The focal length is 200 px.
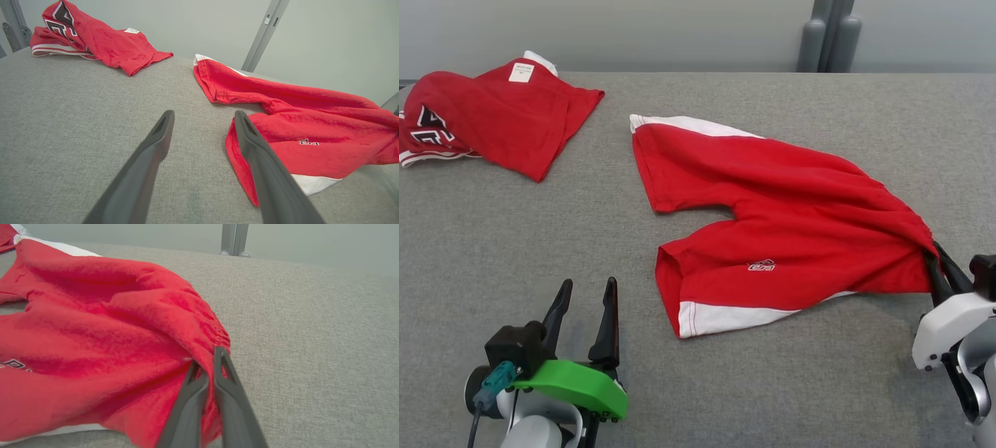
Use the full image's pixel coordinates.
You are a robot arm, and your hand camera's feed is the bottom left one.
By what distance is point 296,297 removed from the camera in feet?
0.837

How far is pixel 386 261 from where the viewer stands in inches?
22.17

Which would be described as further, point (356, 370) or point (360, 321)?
point (360, 321)

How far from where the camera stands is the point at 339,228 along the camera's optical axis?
53.2 centimetres

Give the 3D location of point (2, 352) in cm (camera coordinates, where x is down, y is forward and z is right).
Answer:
(1.3, 16.0, -15.8)

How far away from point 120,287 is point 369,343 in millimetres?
254

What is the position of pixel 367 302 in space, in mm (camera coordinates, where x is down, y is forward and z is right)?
(-43, 257, 221)

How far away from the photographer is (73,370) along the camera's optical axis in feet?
0.495

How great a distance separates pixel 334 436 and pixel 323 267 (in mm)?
295

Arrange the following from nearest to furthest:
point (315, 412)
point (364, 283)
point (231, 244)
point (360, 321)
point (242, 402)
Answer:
point (242, 402) → point (315, 412) → point (360, 321) → point (364, 283) → point (231, 244)

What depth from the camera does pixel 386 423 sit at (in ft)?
0.498

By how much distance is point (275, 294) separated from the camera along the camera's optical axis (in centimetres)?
26.0

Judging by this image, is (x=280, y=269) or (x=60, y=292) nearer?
(x=60, y=292)

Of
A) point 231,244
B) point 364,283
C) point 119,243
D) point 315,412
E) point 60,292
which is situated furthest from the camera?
point 119,243

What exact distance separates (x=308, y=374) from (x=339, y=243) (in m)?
0.568

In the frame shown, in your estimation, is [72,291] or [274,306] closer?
[72,291]

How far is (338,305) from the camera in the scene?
25.0 centimetres

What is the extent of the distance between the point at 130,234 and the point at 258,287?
0.553m

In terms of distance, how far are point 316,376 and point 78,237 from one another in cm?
81.7

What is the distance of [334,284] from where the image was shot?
28.9 centimetres

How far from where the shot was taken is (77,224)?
2.162 feet

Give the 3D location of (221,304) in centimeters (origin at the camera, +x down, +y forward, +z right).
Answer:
(-3.8, 24.0, 2.7)

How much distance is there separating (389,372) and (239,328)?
0.147 m
